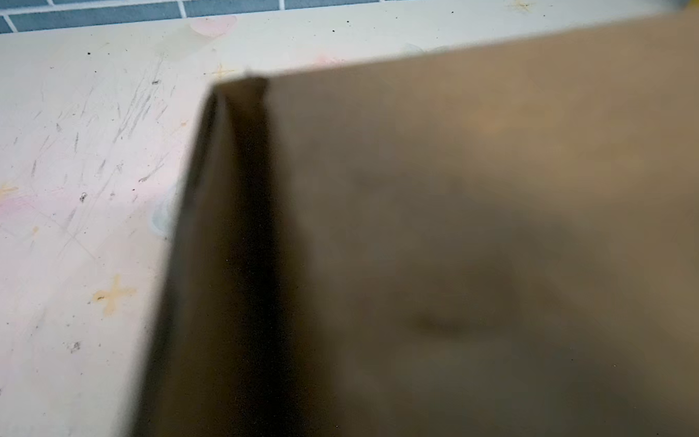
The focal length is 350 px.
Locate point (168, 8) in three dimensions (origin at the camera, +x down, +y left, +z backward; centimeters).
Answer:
(-24.6, 22.9, -40.6)

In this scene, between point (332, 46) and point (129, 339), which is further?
point (332, 46)

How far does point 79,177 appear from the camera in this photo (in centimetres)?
23.4

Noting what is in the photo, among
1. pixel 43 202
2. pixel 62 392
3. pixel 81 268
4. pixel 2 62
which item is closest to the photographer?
pixel 62 392

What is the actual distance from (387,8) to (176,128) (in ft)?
0.897

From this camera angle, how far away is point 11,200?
218 millimetres

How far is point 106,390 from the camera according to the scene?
0.155 metres

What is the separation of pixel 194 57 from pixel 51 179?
0.572 ft

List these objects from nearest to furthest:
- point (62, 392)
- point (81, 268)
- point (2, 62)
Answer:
1. point (62, 392)
2. point (81, 268)
3. point (2, 62)

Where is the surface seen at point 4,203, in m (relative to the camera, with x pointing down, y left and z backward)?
(-0.010, 0.247, -0.216)

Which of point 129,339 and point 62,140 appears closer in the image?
point 129,339

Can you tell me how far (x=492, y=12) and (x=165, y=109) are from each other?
1.151ft

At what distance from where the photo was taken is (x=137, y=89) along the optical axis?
0.300 meters

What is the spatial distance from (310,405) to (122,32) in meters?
0.423

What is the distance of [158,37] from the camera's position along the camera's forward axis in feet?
1.166

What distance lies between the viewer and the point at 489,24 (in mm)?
383

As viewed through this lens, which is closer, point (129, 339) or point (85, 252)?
point (129, 339)

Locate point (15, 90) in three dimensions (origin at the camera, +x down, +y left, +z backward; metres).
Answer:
(-0.116, 0.324, -0.293)

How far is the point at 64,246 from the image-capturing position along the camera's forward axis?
20.0 centimetres

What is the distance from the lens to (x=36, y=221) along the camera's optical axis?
209 millimetres

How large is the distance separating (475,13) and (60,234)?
0.432 metres

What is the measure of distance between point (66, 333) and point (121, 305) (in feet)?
0.098

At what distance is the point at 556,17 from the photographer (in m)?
0.395
